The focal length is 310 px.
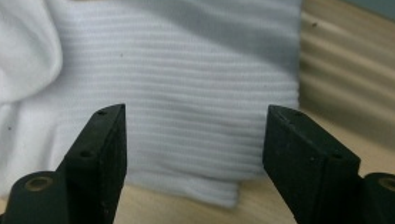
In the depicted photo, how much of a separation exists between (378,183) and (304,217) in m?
0.019

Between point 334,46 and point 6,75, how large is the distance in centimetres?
13.9

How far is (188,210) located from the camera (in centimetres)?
13.5

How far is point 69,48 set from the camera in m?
0.137

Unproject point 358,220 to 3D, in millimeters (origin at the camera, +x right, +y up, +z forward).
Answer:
(34, -23, 70)

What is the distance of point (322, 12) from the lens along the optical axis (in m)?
0.133

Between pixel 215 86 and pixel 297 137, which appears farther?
pixel 215 86

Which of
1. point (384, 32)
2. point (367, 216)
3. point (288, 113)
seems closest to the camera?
point (367, 216)

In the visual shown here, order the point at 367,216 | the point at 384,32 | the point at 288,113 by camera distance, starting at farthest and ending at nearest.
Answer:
the point at 384,32 → the point at 288,113 → the point at 367,216

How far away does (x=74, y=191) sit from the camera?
68 mm

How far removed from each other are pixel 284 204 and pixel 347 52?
6.8cm

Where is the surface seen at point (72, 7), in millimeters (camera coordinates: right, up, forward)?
(-57, 48, 136)

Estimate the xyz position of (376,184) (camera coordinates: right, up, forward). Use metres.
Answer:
(0.038, -0.015, 0.069)

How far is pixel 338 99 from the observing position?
5.22 inches

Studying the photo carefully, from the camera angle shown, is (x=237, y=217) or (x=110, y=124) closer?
(x=110, y=124)

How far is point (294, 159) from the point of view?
0.281ft

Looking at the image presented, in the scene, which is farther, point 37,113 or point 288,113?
point 37,113

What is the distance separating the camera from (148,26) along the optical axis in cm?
13.5

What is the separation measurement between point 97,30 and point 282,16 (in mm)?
81

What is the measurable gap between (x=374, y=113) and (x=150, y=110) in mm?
92

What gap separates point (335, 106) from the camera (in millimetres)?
133

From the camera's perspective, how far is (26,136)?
136 millimetres

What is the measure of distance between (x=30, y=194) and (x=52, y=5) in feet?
0.351
